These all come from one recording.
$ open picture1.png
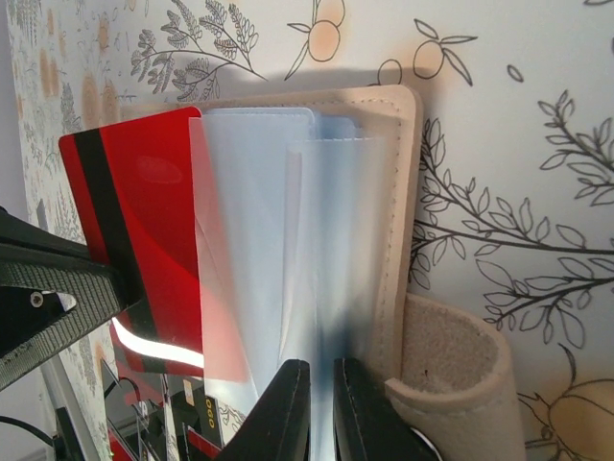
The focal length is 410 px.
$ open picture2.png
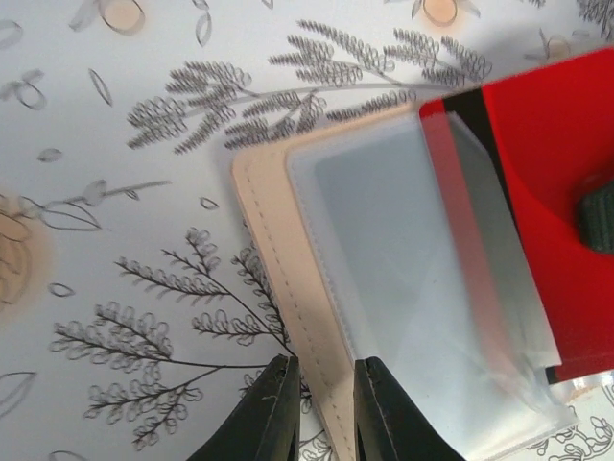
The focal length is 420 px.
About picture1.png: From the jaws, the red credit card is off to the left as seen in the photo.
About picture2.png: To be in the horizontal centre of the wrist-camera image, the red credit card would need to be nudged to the left.
